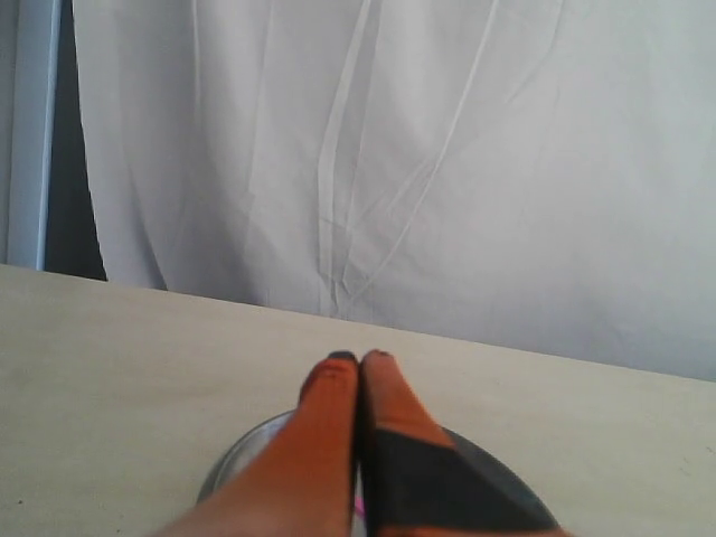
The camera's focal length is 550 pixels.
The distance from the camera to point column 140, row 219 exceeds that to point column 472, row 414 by 146 mm.
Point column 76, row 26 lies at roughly 589 mm from the camera.
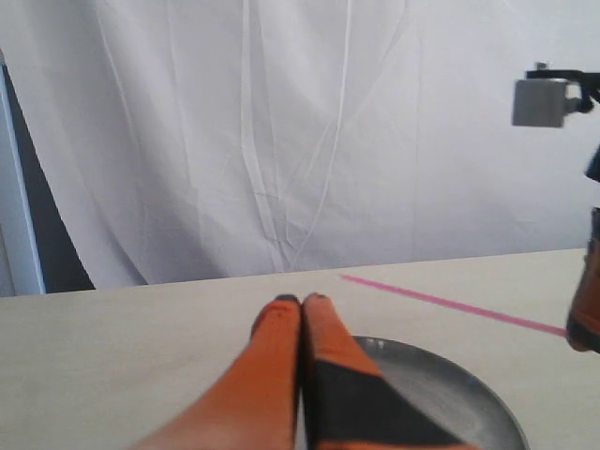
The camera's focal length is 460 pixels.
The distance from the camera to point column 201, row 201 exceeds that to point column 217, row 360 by 214 mm.
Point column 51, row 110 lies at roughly 614 mm from the camera.
